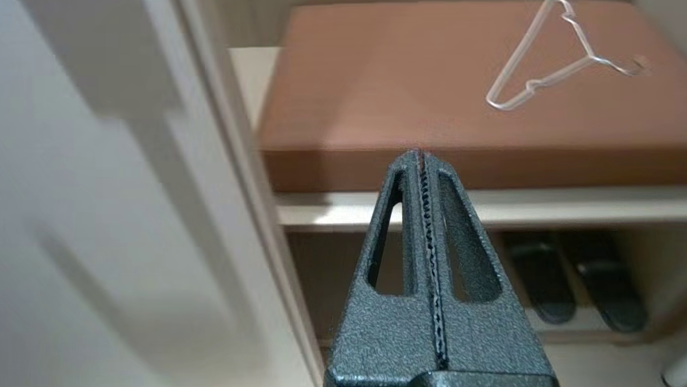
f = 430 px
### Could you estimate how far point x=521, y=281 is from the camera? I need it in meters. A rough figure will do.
Approximately 0.90 m.

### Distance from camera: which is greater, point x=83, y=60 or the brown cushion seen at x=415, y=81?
The brown cushion seen at x=415, y=81.

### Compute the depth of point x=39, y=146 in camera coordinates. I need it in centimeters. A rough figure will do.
Approximately 38 cm.

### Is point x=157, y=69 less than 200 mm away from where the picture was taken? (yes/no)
No.

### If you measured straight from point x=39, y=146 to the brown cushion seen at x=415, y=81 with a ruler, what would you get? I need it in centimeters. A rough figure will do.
Approximately 48 cm.

